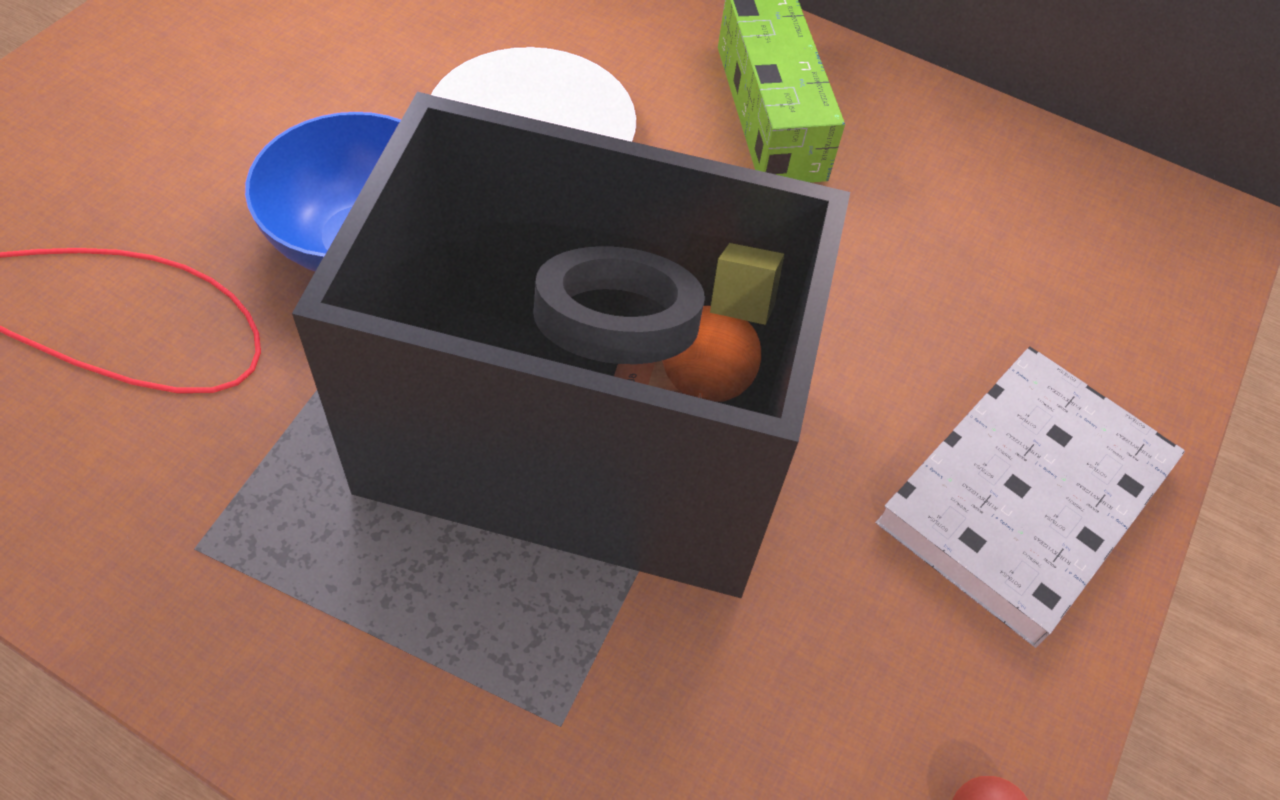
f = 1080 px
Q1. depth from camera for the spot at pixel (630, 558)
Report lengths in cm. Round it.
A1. 78 cm.

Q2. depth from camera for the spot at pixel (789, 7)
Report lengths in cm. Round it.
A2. 105 cm.

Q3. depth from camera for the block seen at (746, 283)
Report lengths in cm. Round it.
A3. 71 cm.

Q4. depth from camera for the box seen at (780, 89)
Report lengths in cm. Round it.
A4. 98 cm.

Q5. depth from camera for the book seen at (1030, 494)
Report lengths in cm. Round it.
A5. 82 cm.

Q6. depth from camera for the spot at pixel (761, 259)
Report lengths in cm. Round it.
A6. 72 cm.

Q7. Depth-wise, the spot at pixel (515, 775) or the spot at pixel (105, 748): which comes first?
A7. The spot at pixel (515, 775).

